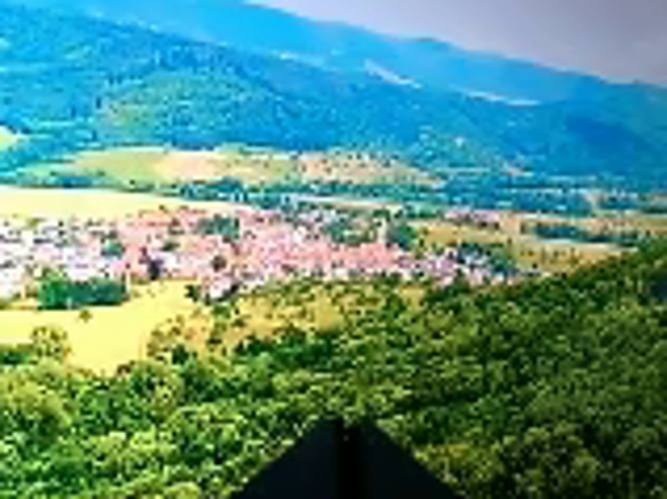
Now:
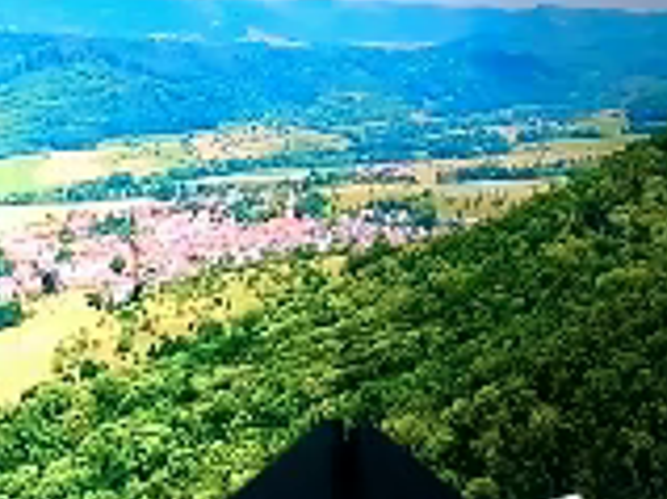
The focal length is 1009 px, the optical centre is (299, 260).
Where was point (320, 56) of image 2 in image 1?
[429, 98]
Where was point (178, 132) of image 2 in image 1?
[289, 148]
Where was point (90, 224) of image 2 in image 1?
[198, 221]
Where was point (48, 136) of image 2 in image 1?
[171, 132]
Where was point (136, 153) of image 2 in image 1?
[248, 161]
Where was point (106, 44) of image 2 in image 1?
[237, 55]
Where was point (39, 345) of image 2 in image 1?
[139, 326]
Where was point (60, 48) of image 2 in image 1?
[195, 52]
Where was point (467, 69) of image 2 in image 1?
[562, 131]
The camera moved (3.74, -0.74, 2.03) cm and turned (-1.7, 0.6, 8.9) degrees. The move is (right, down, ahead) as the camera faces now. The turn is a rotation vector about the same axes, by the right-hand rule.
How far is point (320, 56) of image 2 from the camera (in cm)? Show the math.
In image 1: (429, 98)
Lens distortion: small
Corrected for the turn = (429, 98) rotated by (1.7, -0.6, -8.9) degrees = (390, 50)
Parallax in x = 390 - 320 = 70 px
Pixels from centre = 390 - 299 = 91 px
Depth = (focal length * move right - pixels from centre * move ahead) / parallax = (1009 * 3.74 - 91 * 2.03) / 70 = (3773.66 - 184.73) / 70 = 3588.93 / 70 = 51.3 cm
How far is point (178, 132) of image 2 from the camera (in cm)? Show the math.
In image 1: (289, 148)
Lens distortion: small
Corrected for the turn = (289, 148) rotated by (1.7, -0.6, -8.9) degrees = (259, 121)
Parallax in x = 259 - 178 = 81 px
Pixels from centre = 259 - 299 = -40 px
Depth = (focal length * move right - pixels from centre * move ahead) / parallax = (1009 * 3.74 - (-40) * 2.03) / 81 = (3773.66 - (-81.2)) / 81 = 3854.86 / 81 = 47.6 cm
